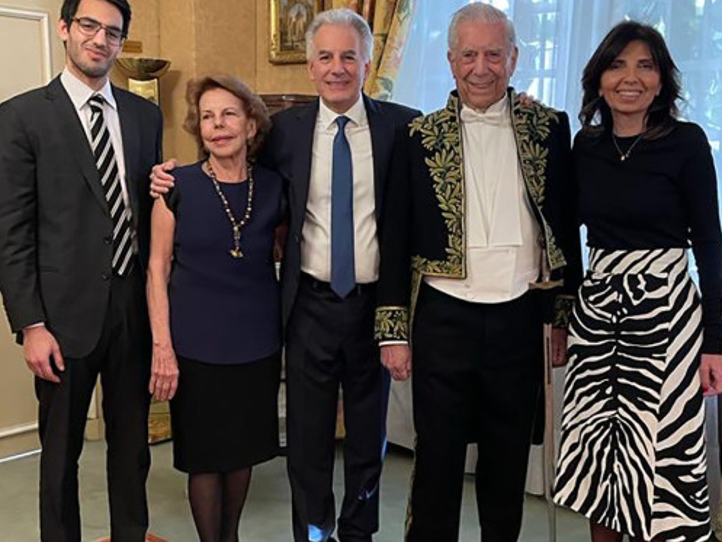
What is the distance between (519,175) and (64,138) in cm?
114

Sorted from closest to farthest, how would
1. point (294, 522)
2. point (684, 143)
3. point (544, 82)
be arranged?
point (684, 143)
point (294, 522)
point (544, 82)

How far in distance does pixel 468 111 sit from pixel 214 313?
0.80 m

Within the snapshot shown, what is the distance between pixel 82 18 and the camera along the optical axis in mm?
2179

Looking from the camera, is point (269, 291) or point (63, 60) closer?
point (269, 291)

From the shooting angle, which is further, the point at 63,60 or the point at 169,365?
the point at 63,60

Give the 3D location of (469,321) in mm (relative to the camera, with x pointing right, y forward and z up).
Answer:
(260, 2063, -121)

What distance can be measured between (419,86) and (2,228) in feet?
6.24

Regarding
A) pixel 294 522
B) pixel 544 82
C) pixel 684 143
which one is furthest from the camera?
pixel 544 82

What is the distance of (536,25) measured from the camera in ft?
10.2

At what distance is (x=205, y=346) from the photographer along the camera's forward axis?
2.16m

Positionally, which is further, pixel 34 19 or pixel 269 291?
pixel 34 19

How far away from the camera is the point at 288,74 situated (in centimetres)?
394

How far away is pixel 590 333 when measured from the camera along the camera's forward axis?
6.74 feet

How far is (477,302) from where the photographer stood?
6.76ft

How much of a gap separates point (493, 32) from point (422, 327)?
0.72m

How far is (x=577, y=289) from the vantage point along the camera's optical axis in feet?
7.13

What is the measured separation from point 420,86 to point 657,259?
176 centimetres

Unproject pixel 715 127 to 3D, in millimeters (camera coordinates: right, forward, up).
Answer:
(1147, 2804, 465)

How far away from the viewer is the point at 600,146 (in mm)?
2055

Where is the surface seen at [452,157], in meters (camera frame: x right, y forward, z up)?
(0.22, 2.09, 0.27)

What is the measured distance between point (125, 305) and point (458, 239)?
0.90 meters

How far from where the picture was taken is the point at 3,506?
122 inches
